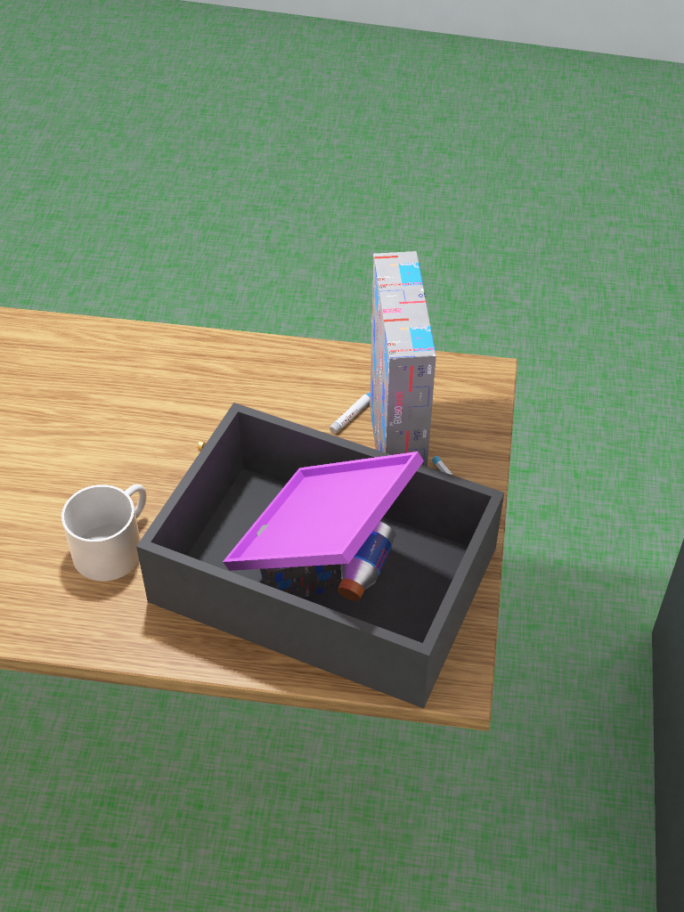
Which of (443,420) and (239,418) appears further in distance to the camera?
(443,420)

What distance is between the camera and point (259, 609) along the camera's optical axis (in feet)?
5.06

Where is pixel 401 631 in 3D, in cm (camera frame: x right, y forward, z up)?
(7.4, 161.5, -22.1)

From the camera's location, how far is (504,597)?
2494mm

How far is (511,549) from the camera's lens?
2568 millimetres

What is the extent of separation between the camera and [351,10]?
3806mm

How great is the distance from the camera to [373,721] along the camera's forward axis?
2.32 meters

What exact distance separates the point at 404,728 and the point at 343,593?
32.46 inches

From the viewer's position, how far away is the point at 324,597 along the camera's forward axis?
1.65 m

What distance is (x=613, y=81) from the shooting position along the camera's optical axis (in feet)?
11.92

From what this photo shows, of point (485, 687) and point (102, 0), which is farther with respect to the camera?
point (102, 0)

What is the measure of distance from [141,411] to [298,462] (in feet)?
0.92

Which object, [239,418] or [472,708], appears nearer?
[472,708]

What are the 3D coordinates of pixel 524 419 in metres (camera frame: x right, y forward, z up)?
(0.396, 2.797, 0.080)

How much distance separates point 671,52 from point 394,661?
2734 mm

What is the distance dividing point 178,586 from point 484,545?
1.248ft

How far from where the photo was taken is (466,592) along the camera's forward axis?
157.4 centimetres

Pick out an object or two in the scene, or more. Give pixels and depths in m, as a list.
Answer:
- marker [350,414]: 1.841 m
- mug [102,521]: 1.715 m
